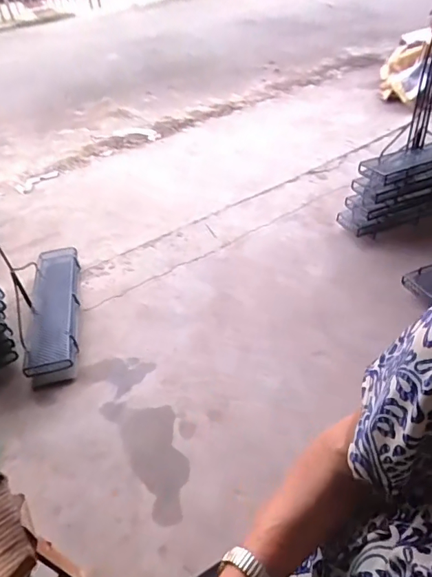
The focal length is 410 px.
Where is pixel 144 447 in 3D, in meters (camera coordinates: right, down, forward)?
(-0.198, 0.444, 1.150)

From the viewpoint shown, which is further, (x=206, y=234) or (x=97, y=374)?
(x=206, y=234)

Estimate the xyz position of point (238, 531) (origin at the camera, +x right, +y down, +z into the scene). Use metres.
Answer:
(0.053, 0.577, 0.982)

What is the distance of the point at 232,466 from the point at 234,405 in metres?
0.18

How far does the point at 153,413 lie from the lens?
1217mm

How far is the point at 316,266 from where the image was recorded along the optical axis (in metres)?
1.65

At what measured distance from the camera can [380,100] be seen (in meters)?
2.41

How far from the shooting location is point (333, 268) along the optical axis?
1654 millimetres

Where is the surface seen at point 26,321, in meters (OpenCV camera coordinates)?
(-0.675, 0.119, 1.471)

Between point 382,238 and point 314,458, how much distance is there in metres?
1.48

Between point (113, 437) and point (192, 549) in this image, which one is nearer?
point (192, 549)

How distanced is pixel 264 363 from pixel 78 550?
0.72 meters

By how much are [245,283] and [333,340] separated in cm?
38.8

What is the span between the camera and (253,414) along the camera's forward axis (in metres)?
1.23

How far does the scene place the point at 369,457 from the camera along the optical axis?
29.8 centimetres

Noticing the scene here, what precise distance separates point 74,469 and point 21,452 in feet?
0.52

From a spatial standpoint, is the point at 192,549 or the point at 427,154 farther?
the point at 427,154

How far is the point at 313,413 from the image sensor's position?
48.97 inches

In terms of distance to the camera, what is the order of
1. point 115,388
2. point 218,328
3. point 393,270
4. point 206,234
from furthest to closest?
point 206,234 → point 393,270 → point 218,328 → point 115,388

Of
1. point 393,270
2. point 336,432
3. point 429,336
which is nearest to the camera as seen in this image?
point 429,336

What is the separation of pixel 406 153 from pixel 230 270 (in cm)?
78.4

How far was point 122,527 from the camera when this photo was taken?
100.1cm

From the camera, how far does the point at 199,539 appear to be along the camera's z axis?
0.98 meters
